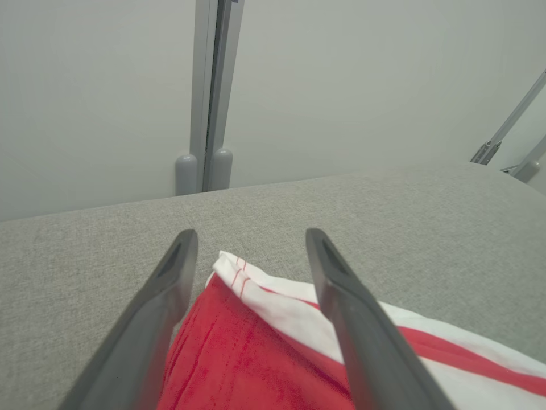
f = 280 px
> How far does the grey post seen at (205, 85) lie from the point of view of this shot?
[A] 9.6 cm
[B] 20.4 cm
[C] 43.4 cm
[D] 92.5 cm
[C] 43.4 cm
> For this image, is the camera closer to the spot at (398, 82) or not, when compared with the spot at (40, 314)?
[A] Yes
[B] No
[B] No
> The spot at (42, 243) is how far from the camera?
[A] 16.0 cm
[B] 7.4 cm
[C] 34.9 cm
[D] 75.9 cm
[A] 16.0 cm
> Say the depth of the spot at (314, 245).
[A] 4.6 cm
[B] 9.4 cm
[B] 9.4 cm
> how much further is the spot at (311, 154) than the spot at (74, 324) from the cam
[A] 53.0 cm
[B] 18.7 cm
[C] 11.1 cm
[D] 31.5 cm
[A] 53.0 cm
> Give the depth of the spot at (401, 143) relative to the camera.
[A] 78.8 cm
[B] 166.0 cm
[A] 78.8 cm
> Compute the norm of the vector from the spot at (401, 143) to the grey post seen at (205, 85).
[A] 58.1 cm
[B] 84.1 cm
[A] 58.1 cm
